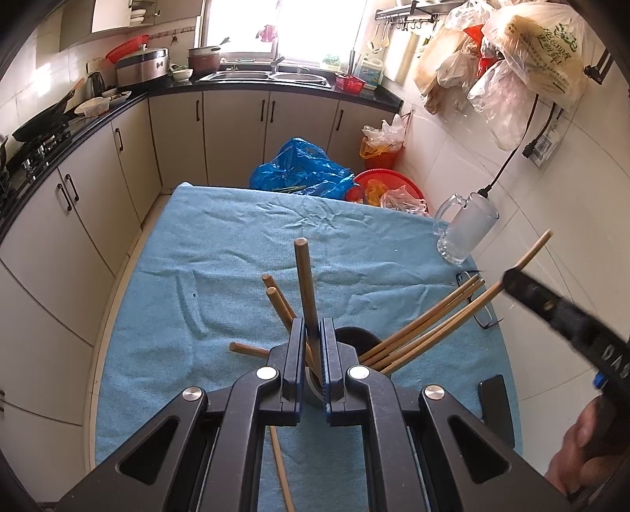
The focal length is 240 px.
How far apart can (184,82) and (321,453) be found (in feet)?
5.33

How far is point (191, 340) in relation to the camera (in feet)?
0.92

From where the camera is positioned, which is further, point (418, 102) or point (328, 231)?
point (418, 102)

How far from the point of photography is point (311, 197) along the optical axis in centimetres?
51.0

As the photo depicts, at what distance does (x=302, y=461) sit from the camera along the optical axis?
216 millimetres

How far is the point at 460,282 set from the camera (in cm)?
44.1

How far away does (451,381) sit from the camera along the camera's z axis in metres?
0.31

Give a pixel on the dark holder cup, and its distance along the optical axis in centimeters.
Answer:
[354, 335], 23.4 centimeters

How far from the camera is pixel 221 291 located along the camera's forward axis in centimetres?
33.6

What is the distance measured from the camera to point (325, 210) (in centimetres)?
49.2

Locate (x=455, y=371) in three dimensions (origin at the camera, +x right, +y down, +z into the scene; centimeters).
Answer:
(23.6, 18.1, 32.1)

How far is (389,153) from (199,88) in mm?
1051

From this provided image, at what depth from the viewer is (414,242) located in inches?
19.44

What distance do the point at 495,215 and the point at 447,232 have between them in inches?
4.69

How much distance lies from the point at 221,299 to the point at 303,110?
116.4cm

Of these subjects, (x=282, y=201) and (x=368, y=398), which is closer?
(x=368, y=398)

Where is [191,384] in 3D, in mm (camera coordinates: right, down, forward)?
(-151, 151, 246)

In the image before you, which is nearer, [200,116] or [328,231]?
[328,231]

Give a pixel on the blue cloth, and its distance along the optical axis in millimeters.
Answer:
[221, 252], 378 millimeters
